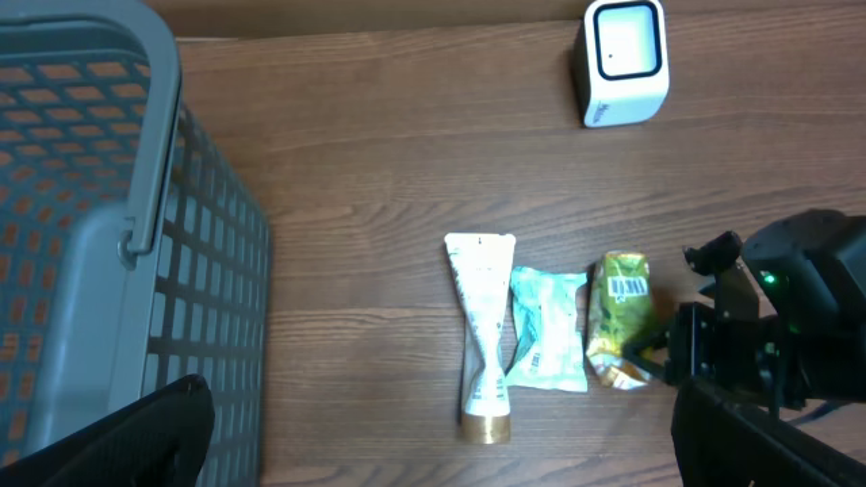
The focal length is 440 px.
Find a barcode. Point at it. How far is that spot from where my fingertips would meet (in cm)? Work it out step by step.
Where the fingertips would meet: pixel (430, 400), depth ~ 9.5 cm
Barcode: pixel (624, 286), depth ~ 43.4 cm
Ahead = object depth - fingertip depth = 43.4 - 9.5 = 33.9 cm
Right of the fingertips ~ 18.8 cm
Down from the fingertips ~ 0.7 cm
Total distance = sqrt(ahead**2 + right**2 + down**2) = sqrt(33.9**2 + 18.8**2 + 0.7**2) = 38.8 cm
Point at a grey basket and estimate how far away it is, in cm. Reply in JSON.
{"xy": [137, 242], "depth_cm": 22.7}
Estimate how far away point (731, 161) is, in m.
0.522
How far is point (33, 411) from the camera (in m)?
0.449
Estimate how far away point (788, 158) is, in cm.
52.0
